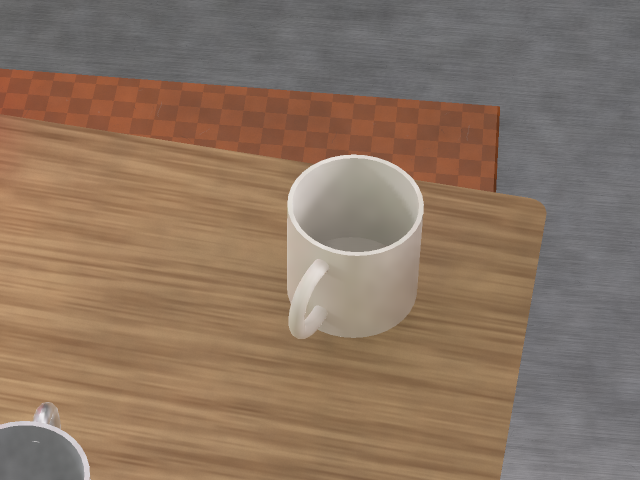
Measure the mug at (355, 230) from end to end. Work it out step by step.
Real size ≈ 11.6 cm
Endpoints: (355, 155), (355, 337)
Apparent size = 337 − 155 = 182 px
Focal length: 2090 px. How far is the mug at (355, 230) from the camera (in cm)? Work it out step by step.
Distance from the camera = focal length × real size ÷ apparent size = 2090 × 11.6 ÷ 182 = 133.2 cm
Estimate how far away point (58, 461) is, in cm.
118.9
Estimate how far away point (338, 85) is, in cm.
276.0
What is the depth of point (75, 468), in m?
1.179
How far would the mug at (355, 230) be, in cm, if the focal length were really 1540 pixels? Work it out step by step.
Distance from the camera = focal length × real size ÷ apparent size = 1540 × 11.6 ÷ 182 = 98.2 cm
